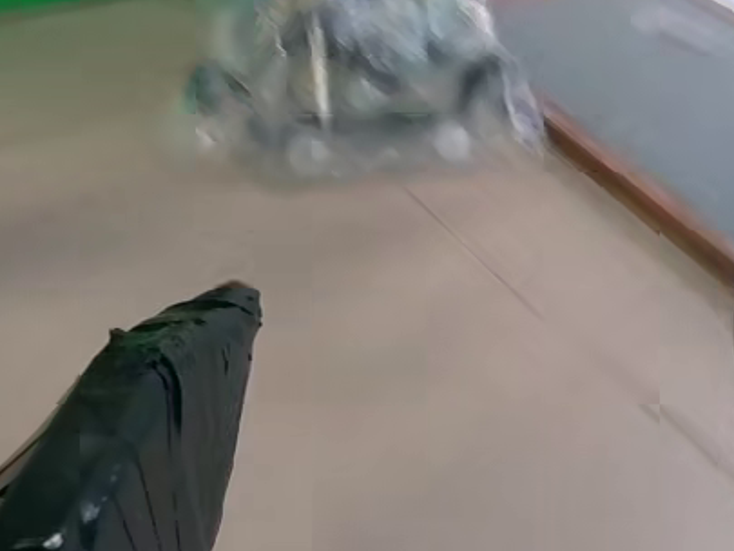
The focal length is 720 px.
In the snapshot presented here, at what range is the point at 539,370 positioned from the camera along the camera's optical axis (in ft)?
1.03

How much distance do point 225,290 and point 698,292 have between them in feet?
1.03

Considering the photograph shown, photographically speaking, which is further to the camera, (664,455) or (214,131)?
(214,131)

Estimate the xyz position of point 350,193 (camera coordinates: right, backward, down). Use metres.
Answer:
(-0.008, -0.399, -0.046)

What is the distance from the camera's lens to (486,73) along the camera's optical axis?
0.38 meters

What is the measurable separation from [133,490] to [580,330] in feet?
0.96

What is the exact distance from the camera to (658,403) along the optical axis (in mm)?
300

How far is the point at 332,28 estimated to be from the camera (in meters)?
0.38

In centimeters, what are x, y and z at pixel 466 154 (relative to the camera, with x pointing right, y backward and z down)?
(5.5, -38.6, -6.6)

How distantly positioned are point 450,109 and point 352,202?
0.241ft

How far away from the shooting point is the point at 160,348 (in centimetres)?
7.7

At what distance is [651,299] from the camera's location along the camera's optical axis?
348 mm

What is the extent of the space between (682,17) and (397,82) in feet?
1.15

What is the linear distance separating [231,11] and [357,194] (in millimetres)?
119

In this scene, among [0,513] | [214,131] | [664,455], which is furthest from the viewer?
[214,131]

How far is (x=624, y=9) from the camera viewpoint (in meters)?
0.59

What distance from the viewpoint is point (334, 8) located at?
38.2 cm

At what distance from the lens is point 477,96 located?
383mm

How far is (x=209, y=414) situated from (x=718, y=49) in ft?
1.89

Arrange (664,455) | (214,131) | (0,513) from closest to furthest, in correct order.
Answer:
(0,513)
(664,455)
(214,131)

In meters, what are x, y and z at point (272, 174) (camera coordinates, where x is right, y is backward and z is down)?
(-0.052, -0.407, -0.056)
